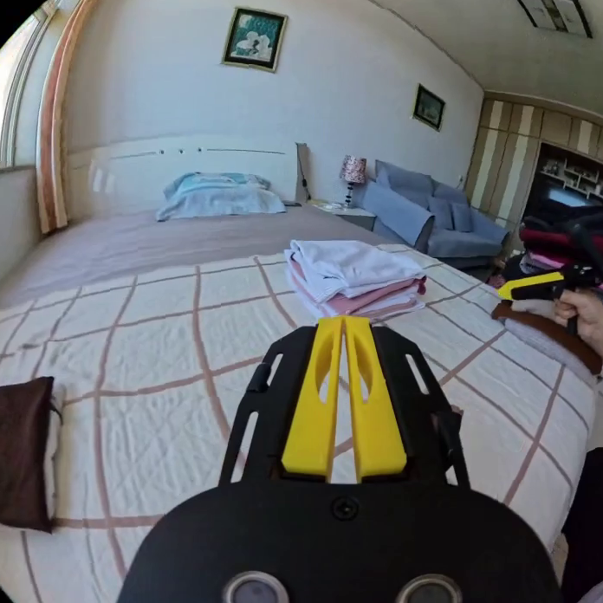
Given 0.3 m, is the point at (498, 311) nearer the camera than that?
no

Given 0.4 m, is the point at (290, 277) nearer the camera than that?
no

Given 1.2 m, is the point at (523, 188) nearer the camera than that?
no

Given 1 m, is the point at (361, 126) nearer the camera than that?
no

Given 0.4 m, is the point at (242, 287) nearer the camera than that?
no

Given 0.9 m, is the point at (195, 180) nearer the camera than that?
no

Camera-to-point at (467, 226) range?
2.8 m

